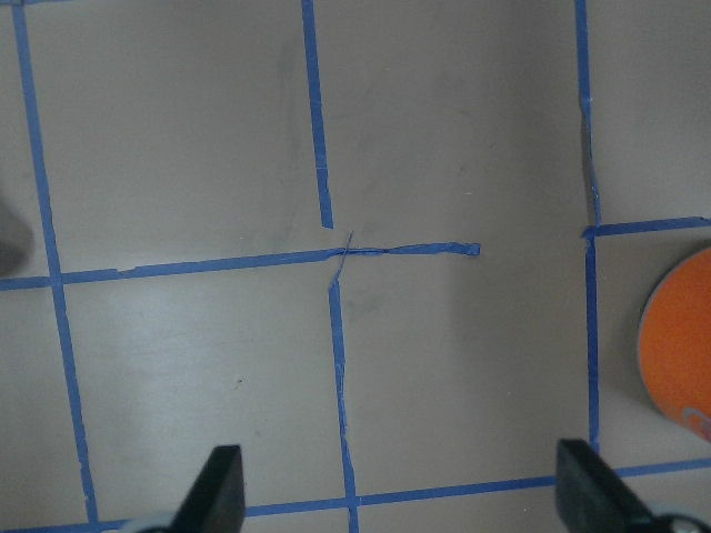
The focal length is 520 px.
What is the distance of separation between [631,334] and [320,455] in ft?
1.04

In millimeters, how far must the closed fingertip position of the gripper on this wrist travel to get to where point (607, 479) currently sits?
62

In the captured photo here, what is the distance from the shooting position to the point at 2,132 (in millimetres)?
441

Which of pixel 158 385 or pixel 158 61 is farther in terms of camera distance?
pixel 158 385

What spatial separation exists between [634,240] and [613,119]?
11.2cm

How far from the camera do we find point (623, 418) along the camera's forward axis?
49.8 cm

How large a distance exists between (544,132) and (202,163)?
30.4 centimetres

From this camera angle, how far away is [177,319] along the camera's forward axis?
467 mm

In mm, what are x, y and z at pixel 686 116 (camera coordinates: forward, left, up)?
(463, -297, 137)

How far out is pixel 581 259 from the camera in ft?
1.56

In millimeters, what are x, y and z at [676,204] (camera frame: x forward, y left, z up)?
(473, -293, 58)

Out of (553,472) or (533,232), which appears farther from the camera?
(553,472)

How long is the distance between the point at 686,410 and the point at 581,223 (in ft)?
0.58

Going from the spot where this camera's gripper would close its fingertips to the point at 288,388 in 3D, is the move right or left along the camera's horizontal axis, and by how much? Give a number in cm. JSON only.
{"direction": "left", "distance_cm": 7.6}

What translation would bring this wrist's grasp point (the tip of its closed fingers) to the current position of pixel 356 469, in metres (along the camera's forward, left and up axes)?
(0.333, 0.013, -0.134)

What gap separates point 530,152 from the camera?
18.17 inches

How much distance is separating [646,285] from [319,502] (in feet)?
1.22

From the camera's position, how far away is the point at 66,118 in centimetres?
44.1

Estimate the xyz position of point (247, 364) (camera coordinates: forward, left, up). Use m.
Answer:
(0.475, 0.101, -0.089)

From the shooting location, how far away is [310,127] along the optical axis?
451 mm

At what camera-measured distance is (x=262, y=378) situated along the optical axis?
1.567 ft

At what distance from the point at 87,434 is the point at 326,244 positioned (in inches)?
11.18

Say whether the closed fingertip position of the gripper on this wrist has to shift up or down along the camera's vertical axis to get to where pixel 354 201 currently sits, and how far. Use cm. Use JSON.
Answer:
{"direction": "up", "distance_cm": 11.7}

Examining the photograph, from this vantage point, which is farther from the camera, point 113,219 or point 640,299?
point 640,299

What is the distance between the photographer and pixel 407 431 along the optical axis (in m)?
0.49
